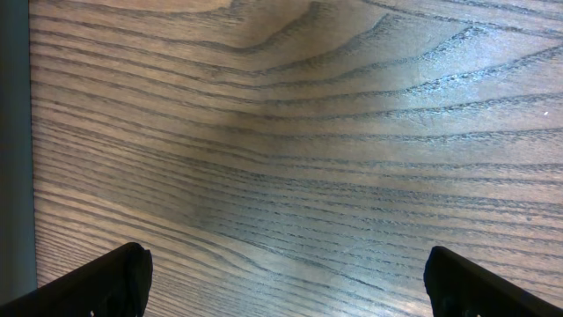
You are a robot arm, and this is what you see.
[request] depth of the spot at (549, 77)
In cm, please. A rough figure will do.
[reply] 11 cm
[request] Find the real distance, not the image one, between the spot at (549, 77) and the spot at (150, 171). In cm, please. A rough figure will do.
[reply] 19 cm
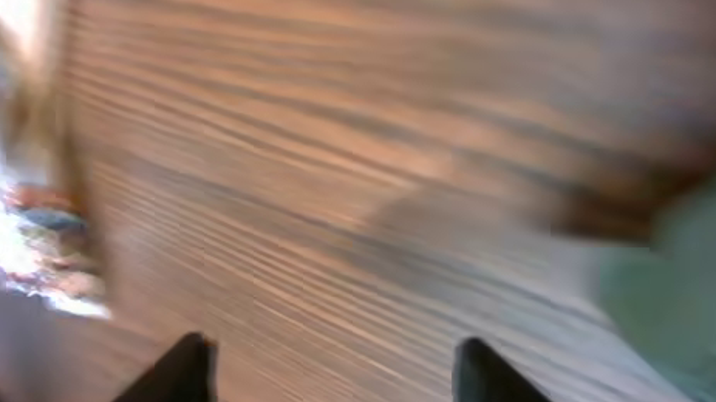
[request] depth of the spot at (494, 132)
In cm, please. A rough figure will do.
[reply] 11 cm
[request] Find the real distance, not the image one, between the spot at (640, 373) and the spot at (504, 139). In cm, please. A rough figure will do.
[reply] 6 cm
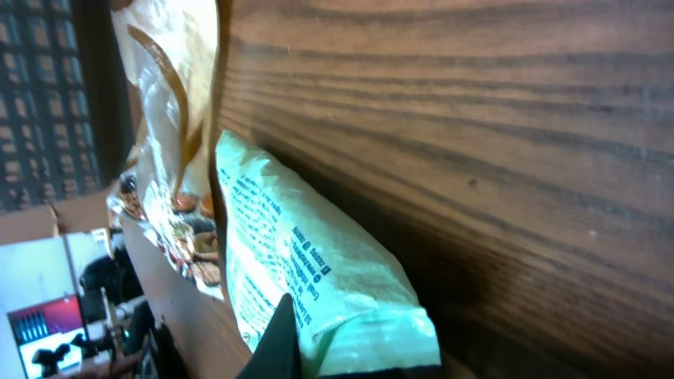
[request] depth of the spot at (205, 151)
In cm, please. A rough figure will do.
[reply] 20 cm
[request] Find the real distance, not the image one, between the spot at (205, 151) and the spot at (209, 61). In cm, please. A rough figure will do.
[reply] 5 cm
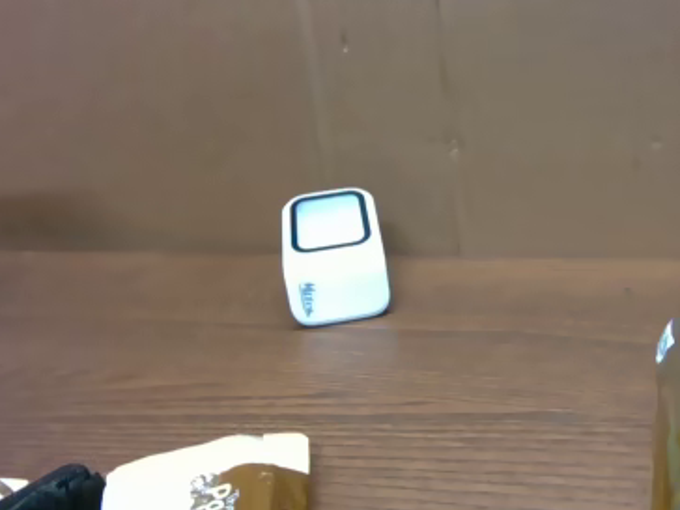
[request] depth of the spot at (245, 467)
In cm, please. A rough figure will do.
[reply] 34 cm
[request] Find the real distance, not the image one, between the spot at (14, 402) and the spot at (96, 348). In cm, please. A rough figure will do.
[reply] 8 cm
